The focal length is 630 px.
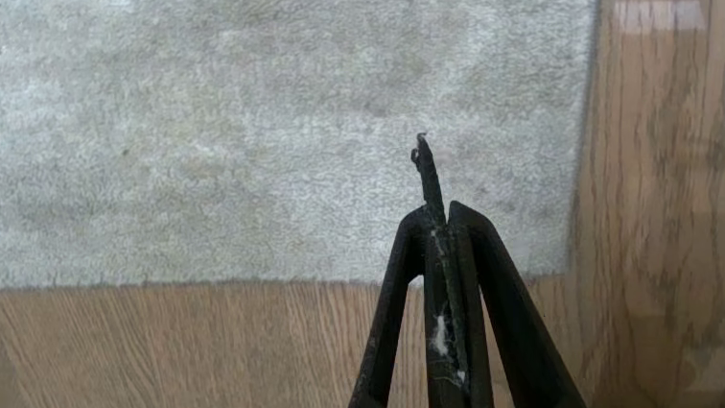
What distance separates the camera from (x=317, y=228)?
0.477m

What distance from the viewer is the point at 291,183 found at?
47.0cm

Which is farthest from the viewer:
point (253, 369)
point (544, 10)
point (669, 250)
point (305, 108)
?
point (253, 369)

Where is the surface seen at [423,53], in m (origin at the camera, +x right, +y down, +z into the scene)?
(0.042, -0.102, 0.432)

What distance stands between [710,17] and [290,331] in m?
0.393

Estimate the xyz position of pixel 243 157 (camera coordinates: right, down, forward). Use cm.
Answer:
(-8.8, -3.3, 46.7)

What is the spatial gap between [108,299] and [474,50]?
35.5cm

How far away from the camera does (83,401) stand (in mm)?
569

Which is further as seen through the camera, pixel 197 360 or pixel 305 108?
pixel 197 360

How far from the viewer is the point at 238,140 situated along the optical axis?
0.463m

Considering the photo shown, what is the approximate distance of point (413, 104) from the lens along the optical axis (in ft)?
1.449

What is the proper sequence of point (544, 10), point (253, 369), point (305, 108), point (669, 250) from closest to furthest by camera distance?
1. point (544, 10)
2. point (305, 108)
3. point (669, 250)
4. point (253, 369)

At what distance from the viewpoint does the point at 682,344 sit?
1.669ft

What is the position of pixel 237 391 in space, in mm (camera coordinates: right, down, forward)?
(-112, 167, 549)

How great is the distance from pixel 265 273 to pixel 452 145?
0.177m

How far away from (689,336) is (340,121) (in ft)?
1.123

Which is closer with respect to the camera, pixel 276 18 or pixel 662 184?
pixel 276 18

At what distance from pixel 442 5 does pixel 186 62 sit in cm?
18.0

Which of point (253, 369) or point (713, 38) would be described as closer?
point (713, 38)

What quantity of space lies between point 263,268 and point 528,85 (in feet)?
0.793

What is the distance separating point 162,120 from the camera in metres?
0.462

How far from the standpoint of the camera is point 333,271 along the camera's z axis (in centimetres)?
48.3

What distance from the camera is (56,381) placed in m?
0.565
